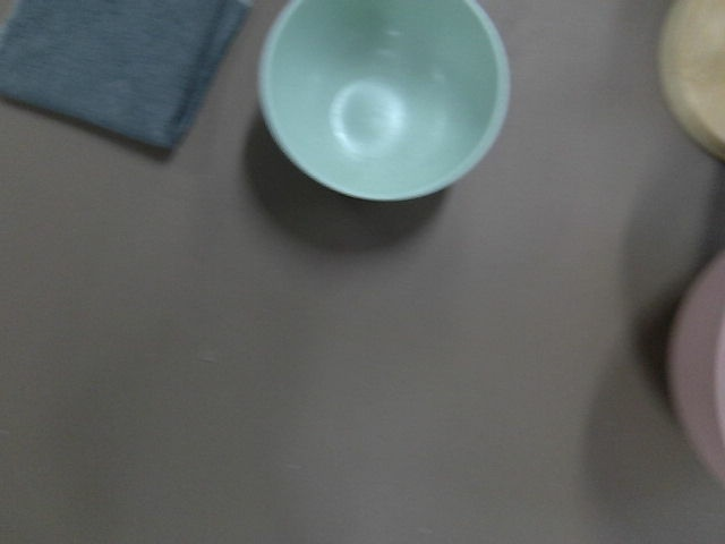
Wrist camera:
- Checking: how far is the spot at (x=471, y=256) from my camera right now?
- approximately 342 mm
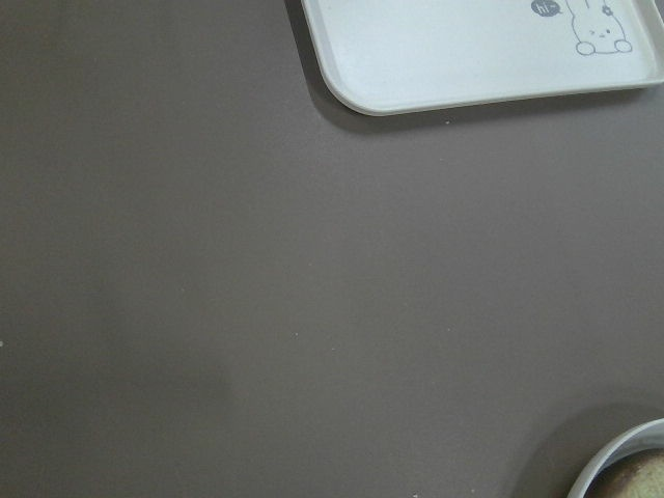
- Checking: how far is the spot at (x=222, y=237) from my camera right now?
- approximately 264 mm
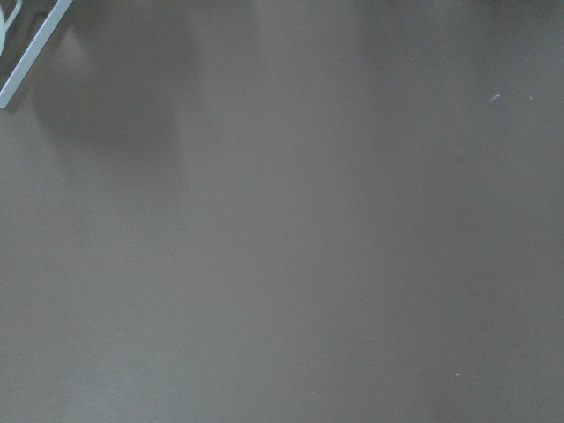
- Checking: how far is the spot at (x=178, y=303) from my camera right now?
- approximately 354 mm
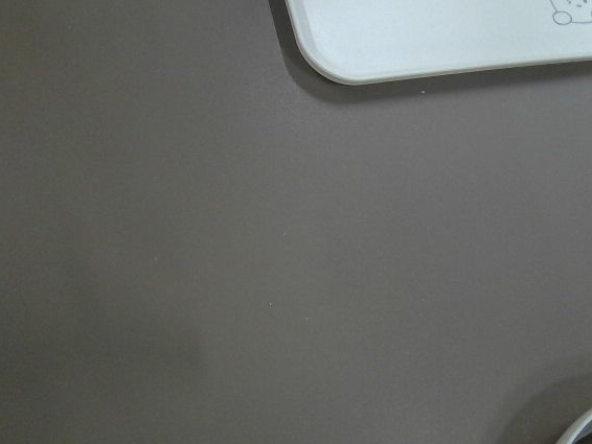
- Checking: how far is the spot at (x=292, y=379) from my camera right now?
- approximately 257 mm
